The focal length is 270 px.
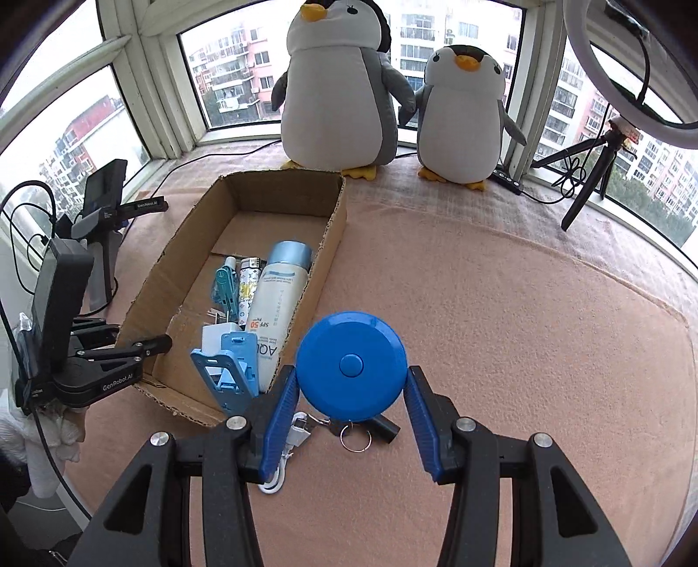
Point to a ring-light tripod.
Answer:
(598,175)

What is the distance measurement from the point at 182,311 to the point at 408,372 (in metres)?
0.263

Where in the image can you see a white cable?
[284, 458]

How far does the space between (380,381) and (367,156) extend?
1.102ft

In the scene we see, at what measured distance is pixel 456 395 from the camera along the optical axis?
8.33 inches

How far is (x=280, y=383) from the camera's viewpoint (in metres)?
0.102

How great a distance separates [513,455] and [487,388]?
0.169 meters

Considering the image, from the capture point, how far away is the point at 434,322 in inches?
9.75

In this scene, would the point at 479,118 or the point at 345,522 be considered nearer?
the point at 345,522

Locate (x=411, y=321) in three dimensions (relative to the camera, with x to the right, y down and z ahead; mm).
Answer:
(57, 17, 249)

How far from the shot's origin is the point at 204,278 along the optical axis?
0.285 m

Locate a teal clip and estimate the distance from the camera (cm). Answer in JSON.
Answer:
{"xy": [223, 284], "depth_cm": 24.2}

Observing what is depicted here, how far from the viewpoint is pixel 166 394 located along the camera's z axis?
0.617 feet

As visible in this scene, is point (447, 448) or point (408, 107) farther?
point (408, 107)

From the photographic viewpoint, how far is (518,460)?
60 millimetres

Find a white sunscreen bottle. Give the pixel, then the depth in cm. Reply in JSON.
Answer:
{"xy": [279, 297], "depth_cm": 22.6}

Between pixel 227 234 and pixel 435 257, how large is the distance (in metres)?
0.256

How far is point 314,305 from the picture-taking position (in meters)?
0.244

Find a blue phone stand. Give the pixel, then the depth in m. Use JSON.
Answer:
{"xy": [231, 375], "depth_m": 0.171}

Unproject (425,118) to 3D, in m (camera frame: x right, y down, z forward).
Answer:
(0.102, -0.251, 0.294)

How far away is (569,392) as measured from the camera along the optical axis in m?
0.197

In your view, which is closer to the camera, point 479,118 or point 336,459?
point 336,459

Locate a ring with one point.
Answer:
(362, 430)
